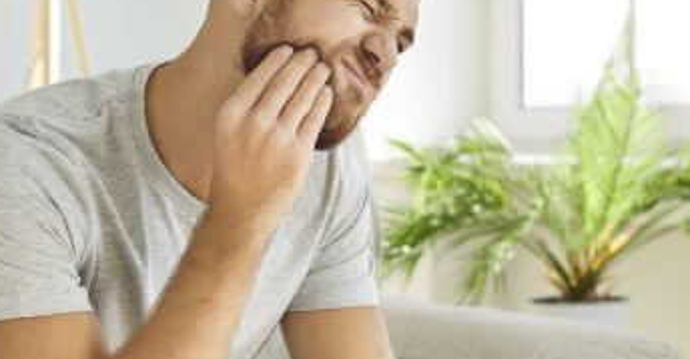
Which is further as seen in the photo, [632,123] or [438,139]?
[438,139]

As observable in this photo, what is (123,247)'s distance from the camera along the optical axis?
180 centimetres

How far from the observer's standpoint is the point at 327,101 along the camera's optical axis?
1.71 m

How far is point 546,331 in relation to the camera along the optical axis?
2.78m

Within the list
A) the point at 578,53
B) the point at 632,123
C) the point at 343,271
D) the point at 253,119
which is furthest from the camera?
the point at 578,53

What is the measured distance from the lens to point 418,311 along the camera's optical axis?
9.40 feet

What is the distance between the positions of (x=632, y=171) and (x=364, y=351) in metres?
2.04

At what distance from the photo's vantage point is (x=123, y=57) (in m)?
4.47

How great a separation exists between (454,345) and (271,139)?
3.77ft

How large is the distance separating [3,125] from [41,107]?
72 mm

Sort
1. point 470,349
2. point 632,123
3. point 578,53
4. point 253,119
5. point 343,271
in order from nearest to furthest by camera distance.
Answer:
point 253,119 → point 343,271 → point 470,349 → point 632,123 → point 578,53

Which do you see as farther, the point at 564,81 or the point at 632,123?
the point at 564,81

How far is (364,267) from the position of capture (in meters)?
2.02

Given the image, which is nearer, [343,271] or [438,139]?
[343,271]

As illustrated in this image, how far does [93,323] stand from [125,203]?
193 millimetres

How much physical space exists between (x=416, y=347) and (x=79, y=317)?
1191mm

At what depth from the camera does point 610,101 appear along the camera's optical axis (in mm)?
3982

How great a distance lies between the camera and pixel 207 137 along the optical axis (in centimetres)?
185

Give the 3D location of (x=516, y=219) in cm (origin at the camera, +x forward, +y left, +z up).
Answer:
(398, -34, -8)

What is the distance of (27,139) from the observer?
1746mm

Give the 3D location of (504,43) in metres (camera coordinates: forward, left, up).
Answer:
(4.80, -0.38, 0.33)

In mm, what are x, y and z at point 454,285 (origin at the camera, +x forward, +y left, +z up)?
(4524, -246, -240)

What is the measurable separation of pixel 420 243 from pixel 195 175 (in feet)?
7.29
